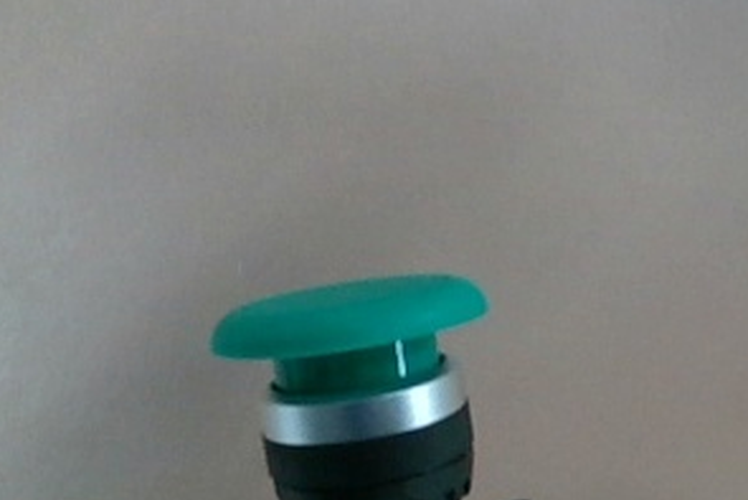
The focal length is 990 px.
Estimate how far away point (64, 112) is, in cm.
32.4
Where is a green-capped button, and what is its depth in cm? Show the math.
Pixel: (358, 336)
Edge pixels: (243, 357), (476, 318)
Size in pixels = √((476 − 243)² + (357 − 318)²) = 236 px
True size ≈ 3.4 cm
Distance from the camera = focal length × true size ÷ size in pixels = 990 × 3.4 ÷ 236 = 14.3 cm
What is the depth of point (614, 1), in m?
0.324
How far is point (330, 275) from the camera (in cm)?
34.9
